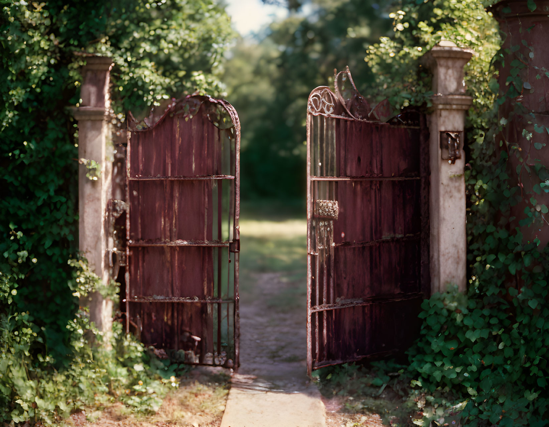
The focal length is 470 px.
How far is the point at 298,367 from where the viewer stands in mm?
5113

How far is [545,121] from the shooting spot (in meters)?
4.22

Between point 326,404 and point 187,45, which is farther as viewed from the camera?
point 187,45

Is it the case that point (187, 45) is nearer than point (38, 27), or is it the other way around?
point (38, 27)

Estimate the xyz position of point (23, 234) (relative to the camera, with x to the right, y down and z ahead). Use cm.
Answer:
(-245, 20, 456)

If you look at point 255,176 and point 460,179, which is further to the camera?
point 255,176

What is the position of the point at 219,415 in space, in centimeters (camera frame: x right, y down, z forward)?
(-48, 175, 406)

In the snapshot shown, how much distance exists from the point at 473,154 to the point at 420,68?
1.10 m

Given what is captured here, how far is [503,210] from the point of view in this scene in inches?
169

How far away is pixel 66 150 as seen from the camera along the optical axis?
15.0 feet

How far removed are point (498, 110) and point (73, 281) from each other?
14.2ft

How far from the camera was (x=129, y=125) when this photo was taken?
4660mm

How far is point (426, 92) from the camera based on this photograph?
4.62 metres

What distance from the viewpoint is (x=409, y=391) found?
419 cm

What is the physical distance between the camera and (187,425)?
3.91 meters

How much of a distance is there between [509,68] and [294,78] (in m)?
15.1

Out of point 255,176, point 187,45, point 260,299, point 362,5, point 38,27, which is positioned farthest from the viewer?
point 255,176

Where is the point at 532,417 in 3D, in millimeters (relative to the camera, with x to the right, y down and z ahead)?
(2087, 1652, 3787)

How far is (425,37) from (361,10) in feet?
30.8

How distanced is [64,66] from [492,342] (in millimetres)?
4880

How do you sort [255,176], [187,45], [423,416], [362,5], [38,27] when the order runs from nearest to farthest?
[423,416] < [38,27] < [187,45] < [362,5] < [255,176]

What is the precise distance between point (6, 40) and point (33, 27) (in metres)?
0.39

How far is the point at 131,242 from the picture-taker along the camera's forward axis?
4.66 m
